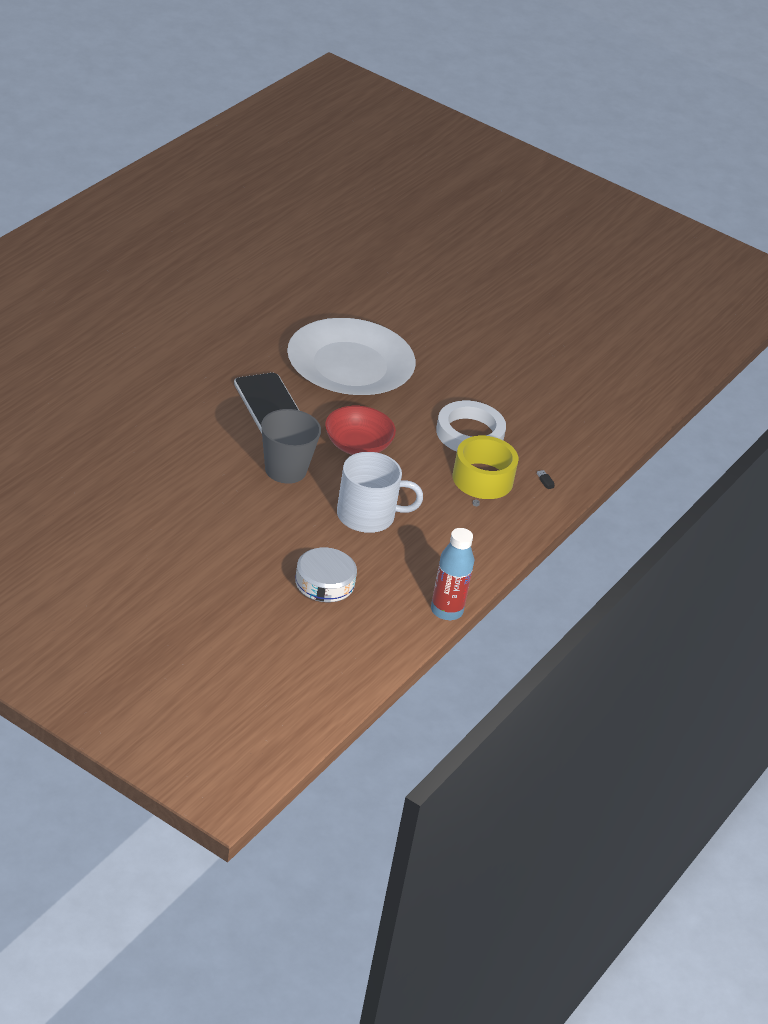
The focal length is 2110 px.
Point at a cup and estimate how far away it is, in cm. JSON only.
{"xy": [289, 444], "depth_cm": 319.0}
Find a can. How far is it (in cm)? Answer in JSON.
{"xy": [326, 574], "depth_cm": 296.3}
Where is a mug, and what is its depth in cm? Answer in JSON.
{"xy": [372, 492], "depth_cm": 304.8}
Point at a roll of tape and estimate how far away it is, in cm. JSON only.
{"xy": [468, 413], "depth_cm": 333.2}
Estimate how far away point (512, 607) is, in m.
4.40
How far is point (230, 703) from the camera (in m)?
2.80
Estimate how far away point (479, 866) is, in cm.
266.9
